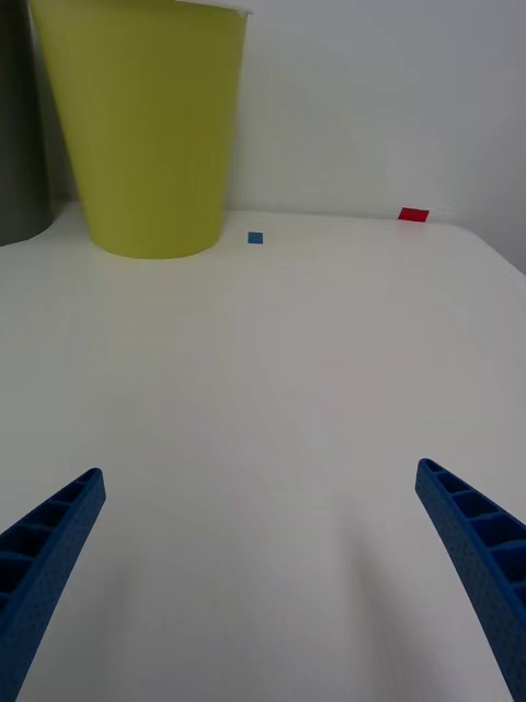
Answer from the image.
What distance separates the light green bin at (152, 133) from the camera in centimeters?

39.1 cm

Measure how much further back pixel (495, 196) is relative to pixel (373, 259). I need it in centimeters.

10.7 cm

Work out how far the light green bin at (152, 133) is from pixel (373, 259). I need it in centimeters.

28.5 cm

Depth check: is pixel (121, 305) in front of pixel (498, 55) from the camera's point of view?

yes

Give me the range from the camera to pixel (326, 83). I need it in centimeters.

53.6 cm

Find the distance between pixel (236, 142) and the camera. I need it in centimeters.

57.7 cm

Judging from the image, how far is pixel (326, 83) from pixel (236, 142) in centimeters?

13.4 cm

